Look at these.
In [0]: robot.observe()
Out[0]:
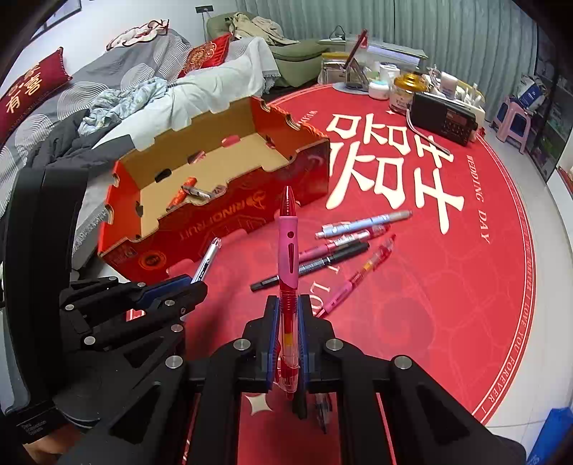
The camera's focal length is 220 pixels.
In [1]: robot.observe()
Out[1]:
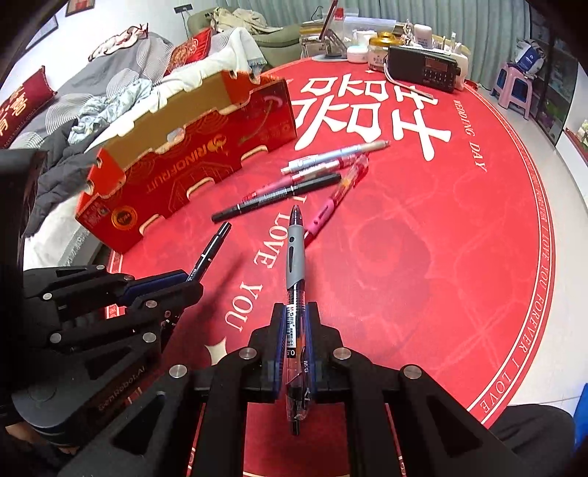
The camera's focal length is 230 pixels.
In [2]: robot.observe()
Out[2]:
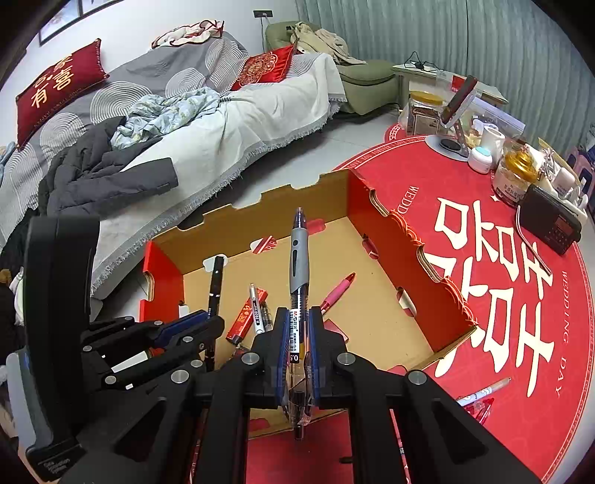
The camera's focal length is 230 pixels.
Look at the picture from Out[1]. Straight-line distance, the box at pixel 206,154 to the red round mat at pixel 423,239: two hundred forty-one millimetres.
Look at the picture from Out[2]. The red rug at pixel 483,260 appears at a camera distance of two hundred seventy-two millimetres.
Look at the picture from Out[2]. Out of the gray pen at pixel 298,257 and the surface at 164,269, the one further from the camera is the surface at 164,269.
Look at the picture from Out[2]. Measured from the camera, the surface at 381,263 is two hundred ninety-two millimetres away.
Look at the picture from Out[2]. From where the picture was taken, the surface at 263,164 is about one thousand three hundred nineteen millimetres away.
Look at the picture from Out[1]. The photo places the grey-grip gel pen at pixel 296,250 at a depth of one hundred thirty-four millimetres.
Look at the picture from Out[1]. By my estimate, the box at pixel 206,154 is two hundred twenty-seven millimetres from the camera.
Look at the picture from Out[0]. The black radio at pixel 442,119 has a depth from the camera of three hundred fifty-one millimetres.
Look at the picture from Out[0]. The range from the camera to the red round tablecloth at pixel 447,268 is two hundred twenty millimetres.
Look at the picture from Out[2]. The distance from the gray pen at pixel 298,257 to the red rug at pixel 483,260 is three hundred eighteen millimetres.
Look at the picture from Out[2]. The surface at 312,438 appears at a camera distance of one hundred eighty millimetres.
